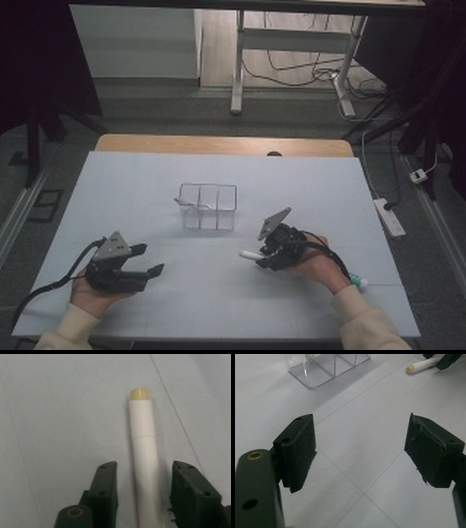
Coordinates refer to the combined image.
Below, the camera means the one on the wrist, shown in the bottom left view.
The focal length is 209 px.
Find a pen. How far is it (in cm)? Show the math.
Location: (147, 491)
Edges: (135, 487), (159, 484)
Size in the image = √((159 - 135)² + (487 - 484)²) = 24 px
Actual size ≈ 1.2 cm
Depth = focal length × actual size / size in the image = 209 × 1.2 / 24 = 10.4 cm
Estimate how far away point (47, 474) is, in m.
0.117
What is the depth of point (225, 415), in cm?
12.1
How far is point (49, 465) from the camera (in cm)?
11.7
